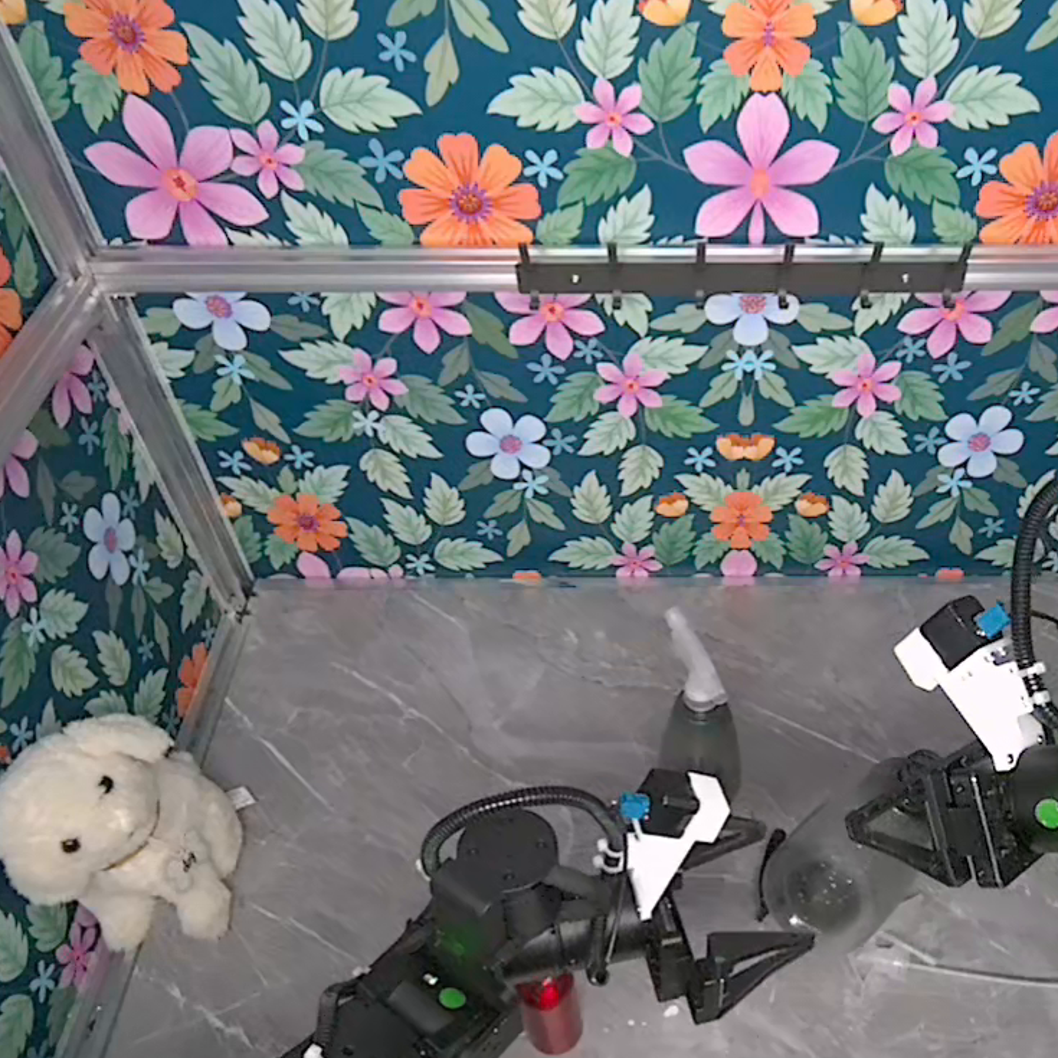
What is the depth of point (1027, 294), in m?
0.995
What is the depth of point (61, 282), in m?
0.935
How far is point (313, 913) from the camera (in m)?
0.971
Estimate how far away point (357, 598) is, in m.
1.226
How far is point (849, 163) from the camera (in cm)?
89.3
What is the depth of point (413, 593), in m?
1.240
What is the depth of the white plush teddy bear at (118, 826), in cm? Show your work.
Edges: (8, 755), (229, 896)
Real size ≈ 21.7 cm
Apparent size = √((229 - 8)² + (896 - 755)²) = 262 px
Focal length ≈ 1050 px
Depth = focal length · real size / apparent size = 1050 · 21.7 / 262 = 87.0 cm
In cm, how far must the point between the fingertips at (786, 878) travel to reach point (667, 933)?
10.8
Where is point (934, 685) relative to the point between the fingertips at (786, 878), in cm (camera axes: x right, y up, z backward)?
7.0, 12.9, 12.2
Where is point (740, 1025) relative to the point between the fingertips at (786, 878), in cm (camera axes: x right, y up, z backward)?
-2.0, -16.5, -20.6
